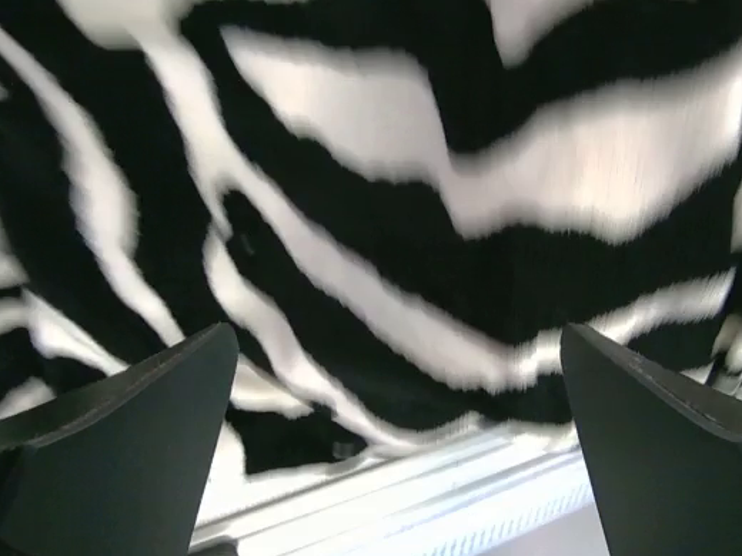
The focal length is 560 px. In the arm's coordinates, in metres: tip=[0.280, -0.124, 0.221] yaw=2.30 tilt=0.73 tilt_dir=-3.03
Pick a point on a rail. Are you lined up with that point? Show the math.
Rail: at (414, 519)
Where the gripper would land if it went straight down: (237, 209)
Gap right in the picture: about 0.130 m
Gap up in the picture: about -0.288 m
Picture right, in the arm's axes = (cos(yaw), sin(yaw)) = (cos(2.30), sin(2.30)) = (-0.666, 0.746)
Picture up, in the arm's axes = (-sin(yaw), cos(yaw)) = (-0.746, -0.666)
Move = gap right * picture right + gap up * picture up = 0.130 * (-0.666, 0.746) + (-0.288) * (-0.746, -0.666) = (0.128, 0.289) m
Goal = tip + move = (0.280, -0.124) + (0.128, 0.289) = (0.408, 0.165) m
Distance to move = sqrt(0.128^2 + 0.289^2) = 0.316 m
Lined up (within 0.02 m)? 0.316 >= 0.02, so no
